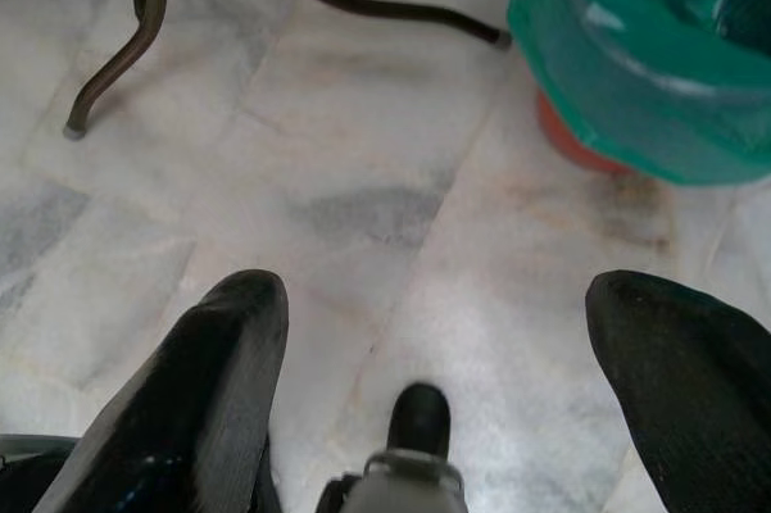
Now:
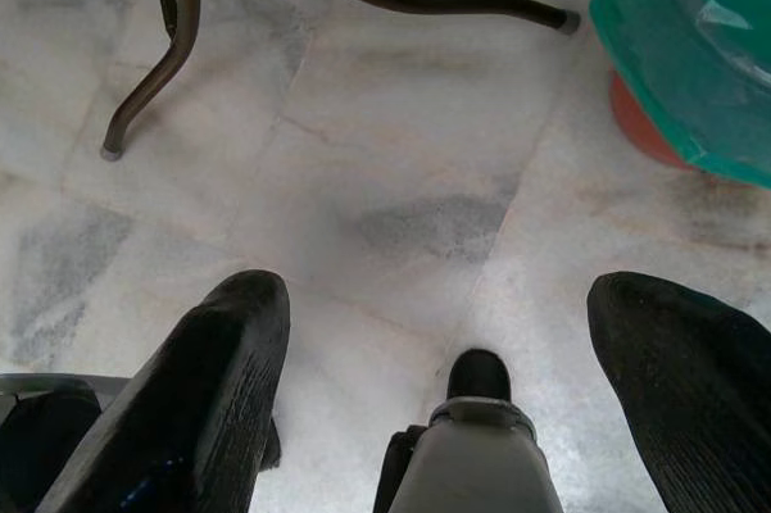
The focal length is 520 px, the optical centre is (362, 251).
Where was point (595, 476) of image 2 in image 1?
[512, 448]
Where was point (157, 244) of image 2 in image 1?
[111, 220]
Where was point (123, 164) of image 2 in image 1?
[85, 144]
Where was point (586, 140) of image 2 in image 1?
[515, 143]
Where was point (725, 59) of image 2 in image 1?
[605, 52]
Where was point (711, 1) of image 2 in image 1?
[594, 3]
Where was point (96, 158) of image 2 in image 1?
[59, 137]
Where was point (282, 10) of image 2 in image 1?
[248, 13]
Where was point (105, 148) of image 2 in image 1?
[68, 126]
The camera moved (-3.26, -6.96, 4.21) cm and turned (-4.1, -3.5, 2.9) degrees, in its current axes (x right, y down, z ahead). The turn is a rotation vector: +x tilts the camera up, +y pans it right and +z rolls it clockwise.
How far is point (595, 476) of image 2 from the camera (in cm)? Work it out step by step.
Match in image 1: (512, 448)
Lens distortion: small
Without the rotation = (512, 448) rotated by (4.1, 3.5, -2.9) degrees = (552, 401)
Disparity in y = 401 − 476 = -75 px
Pixels from centre = 401 − 251 = 150 px
Depth = (focal length × move down − pixels from centre × move ahead) ÷ disparity = (520 × (-6.96) − 150 × 4.21) ÷ (-75) = (-3619.2 − 631.5) ÷ (-75) = -4250.7 ÷ (-75) = 56.7 cm
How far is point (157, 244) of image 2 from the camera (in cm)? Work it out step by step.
Match in image 1: (111, 220)
Lens distortion: small
Without the rotation = (111, 220) rotated by (4.1, 3.5, -2.9) degrees = (146, 196)
Disparity in y = 196 − 244 = -48 px
Pixels from centre = 196 − 251 = -55 px
Depth = (focal length × move down − pixels from centre × move ahead) ÷ disparity = (520 × (-6.96) − (-55) × 4.21) ÷ (-48) = (-3619.2 − (-231.55)) ÷ (-48) = -3387.65 ÷ (-48) = 70.6 cm
